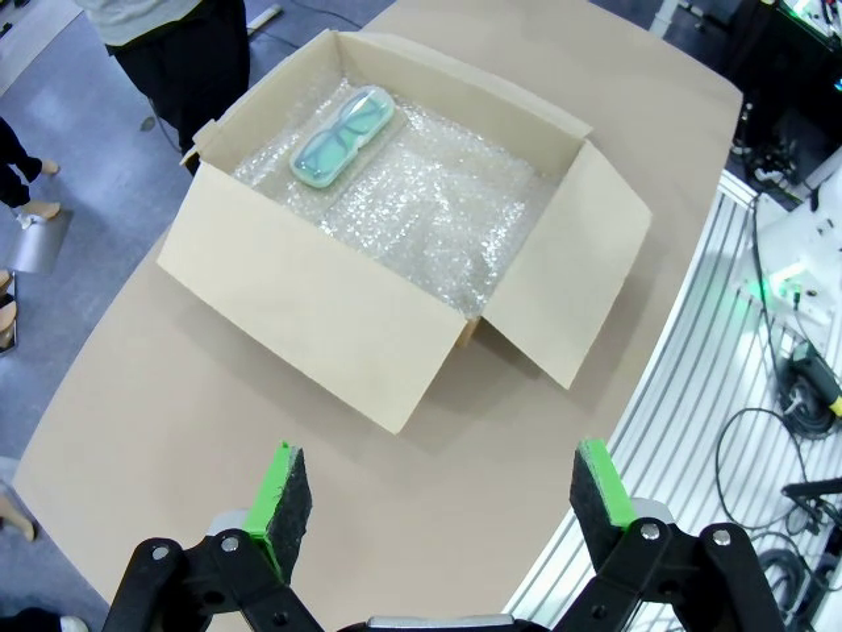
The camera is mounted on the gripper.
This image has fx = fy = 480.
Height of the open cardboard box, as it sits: 4.2 in.
